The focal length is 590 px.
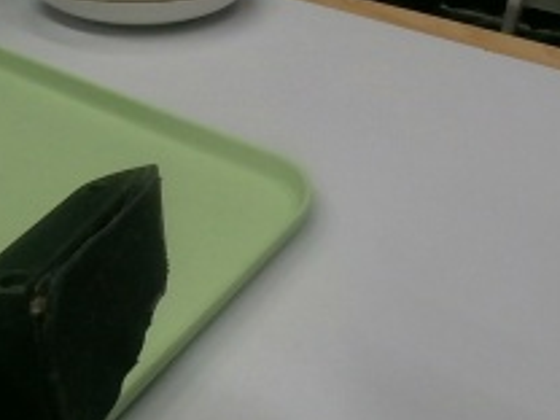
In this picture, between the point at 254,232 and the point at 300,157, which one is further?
the point at 300,157

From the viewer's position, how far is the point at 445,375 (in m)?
0.21

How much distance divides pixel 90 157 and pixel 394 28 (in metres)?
0.27

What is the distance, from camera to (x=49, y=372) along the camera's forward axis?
7.0cm

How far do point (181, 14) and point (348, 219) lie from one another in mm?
232

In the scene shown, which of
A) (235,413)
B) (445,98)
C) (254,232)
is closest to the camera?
(235,413)

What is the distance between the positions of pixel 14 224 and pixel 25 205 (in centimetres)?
1.3

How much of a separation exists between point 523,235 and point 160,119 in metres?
0.20

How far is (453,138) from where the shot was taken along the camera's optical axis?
0.33m

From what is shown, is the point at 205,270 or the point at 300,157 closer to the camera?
the point at 205,270

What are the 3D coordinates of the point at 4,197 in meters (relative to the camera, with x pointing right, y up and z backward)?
(-0.125, 0.006, -0.279)

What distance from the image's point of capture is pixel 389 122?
0.34m

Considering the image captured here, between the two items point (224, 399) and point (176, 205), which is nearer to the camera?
point (224, 399)

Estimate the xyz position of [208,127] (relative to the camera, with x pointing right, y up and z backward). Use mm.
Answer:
(-37, 43, -309)

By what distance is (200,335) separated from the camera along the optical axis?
0.725 feet

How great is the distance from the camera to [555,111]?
0.36 metres

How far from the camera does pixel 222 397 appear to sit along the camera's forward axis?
0.20m

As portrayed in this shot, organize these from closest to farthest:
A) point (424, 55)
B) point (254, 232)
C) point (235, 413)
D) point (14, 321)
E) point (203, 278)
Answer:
point (14, 321), point (235, 413), point (203, 278), point (254, 232), point (424, 55)

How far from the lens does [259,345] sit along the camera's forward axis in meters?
0.22

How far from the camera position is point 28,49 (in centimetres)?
40.6

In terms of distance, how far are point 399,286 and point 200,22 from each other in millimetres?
299

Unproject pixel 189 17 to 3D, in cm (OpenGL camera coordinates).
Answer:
(-6.5, 14.0, -42.4)

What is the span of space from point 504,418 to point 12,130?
0.28 metres
